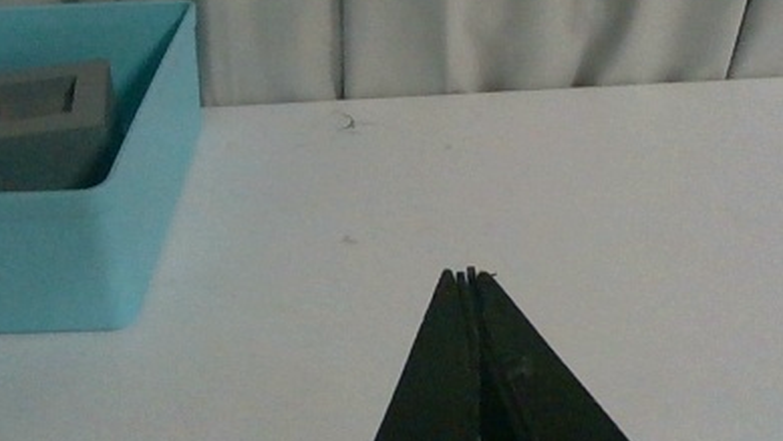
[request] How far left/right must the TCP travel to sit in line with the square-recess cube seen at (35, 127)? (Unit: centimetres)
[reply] left by 21.1 centimetres
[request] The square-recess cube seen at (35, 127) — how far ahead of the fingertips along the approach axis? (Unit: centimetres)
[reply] 33.5 centimetres
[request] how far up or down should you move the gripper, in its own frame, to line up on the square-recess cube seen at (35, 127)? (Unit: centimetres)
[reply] down by 18.2 centimetres
